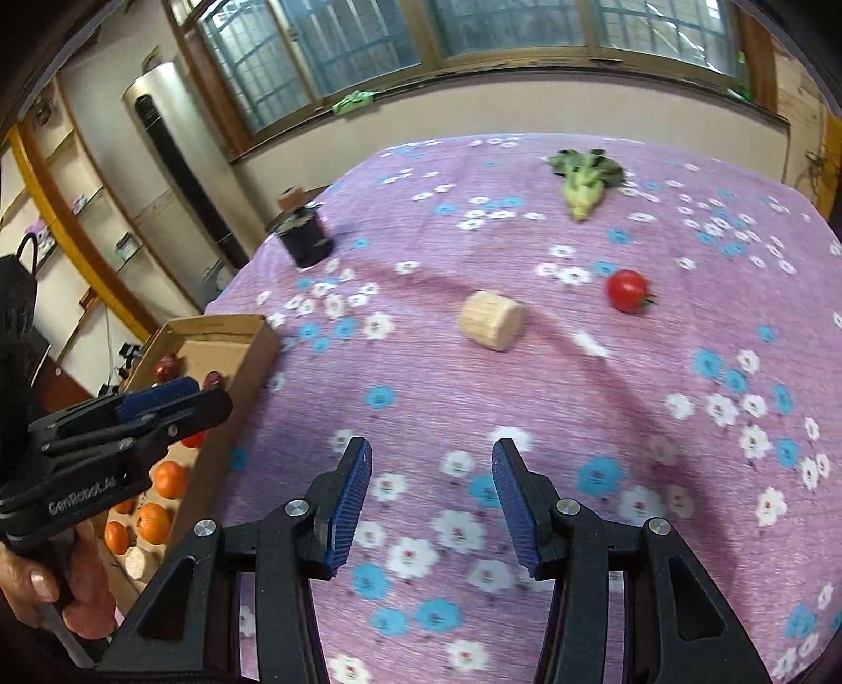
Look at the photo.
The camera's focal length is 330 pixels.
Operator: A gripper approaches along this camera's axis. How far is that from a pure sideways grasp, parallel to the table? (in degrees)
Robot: 47
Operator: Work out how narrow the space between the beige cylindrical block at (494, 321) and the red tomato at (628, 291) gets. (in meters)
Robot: 0.063
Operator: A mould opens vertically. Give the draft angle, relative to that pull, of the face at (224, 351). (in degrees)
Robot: 84
